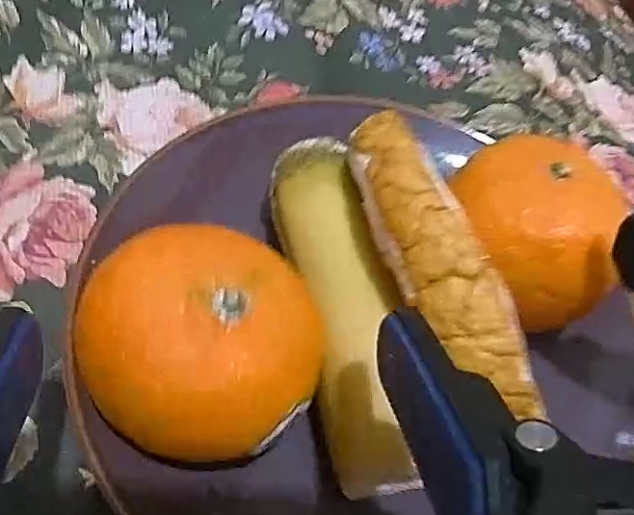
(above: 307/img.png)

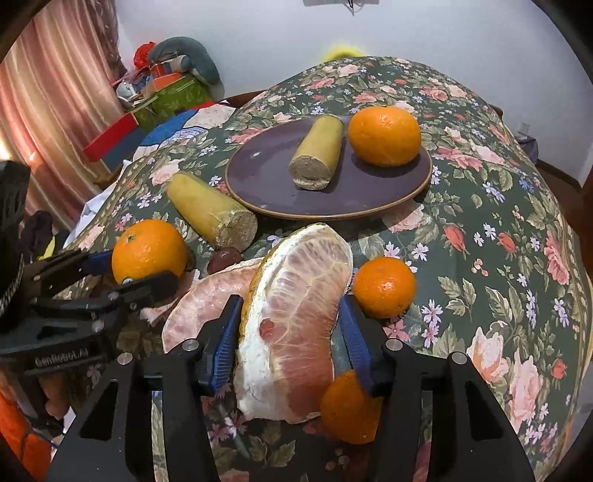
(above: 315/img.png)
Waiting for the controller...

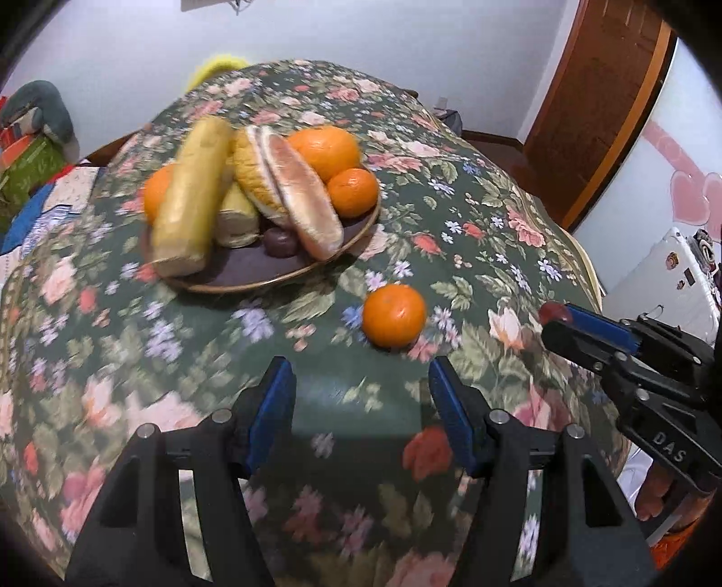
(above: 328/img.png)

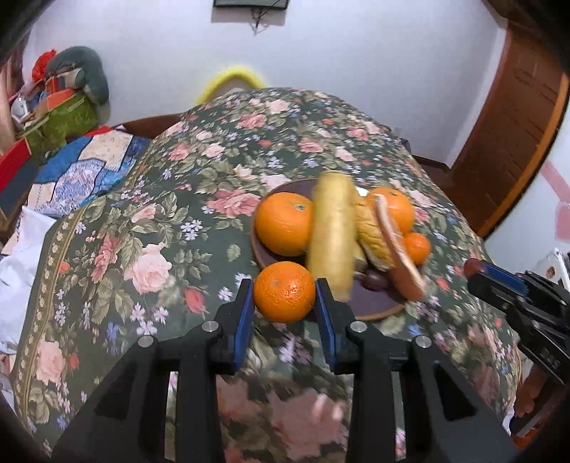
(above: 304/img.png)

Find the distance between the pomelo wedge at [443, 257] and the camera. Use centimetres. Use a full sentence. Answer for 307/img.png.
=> The camera sees the pomelo wedge at [443, 257] at a depth of 14.3 centimeters.
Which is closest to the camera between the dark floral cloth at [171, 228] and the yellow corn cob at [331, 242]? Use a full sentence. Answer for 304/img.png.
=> In the comparison between the dark floral cloth at [171, 228] and the yellow corn cob at [331, 242], the closer to the camera is the yellow corn cob.
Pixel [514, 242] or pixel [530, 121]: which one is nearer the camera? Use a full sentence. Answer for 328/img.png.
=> Of pixel [514, 242] and pixel [530, 121], the shallower in depth is pixel [514, 242].
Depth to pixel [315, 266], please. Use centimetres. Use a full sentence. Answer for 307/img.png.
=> Relative to the camera, pixel [315, 266] sits at a depth of 17.3 centimeters.
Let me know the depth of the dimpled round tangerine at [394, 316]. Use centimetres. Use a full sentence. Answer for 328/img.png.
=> Looking through the camera, the dimpled round tangerine at [394, 316] is about 13.4 centimeters away.
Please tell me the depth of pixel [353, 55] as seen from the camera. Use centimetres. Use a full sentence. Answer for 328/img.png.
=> Pixel [353, 55] sits 102.3 centimeters from the camera.
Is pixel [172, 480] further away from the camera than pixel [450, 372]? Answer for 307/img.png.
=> Yes
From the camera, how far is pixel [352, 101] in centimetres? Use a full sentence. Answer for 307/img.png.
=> The distance between the lens and pixel [352, 101] is 23.2 centimeters.
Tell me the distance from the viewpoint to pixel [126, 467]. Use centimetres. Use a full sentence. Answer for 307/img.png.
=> The distance from the camera to pixel [126, 467] is 14.2 centimeters.
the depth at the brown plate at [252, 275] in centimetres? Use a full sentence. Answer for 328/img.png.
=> Along the camera's viewing axis, the brown plate at [252, 275] is 15.3 centimeters out.
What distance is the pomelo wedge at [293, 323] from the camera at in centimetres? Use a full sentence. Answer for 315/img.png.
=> Measured from the camera, the pomelo wedge at [293, 323] is 9.8 centimeters away.
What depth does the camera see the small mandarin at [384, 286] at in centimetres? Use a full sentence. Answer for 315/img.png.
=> From where the picture was taken, the small mandarin at [384, 286] is about 10.1 centimeters away.
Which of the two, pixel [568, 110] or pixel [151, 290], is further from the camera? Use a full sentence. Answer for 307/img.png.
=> Between pixel [568, 110] and pixel [151, 290], the greater distance from the camera belongs to pixel [568, 110].
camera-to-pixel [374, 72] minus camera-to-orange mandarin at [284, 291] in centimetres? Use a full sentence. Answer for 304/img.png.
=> The offset in depth of pixel [374, 72] relative to the orange mandarin at [284, 291] is 100.2 centimeters.
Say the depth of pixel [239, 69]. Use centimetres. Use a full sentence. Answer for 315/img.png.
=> Measured from the camera, pixel [239, 69] is 118.3 centimeters away.
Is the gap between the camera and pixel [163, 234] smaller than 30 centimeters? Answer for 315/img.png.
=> Yes
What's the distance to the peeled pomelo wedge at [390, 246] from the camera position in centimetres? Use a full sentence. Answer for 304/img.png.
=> Relative to the camera, the peeled pomelo wedge at [390, 246] sits at a depth of 17.2 centimeters.
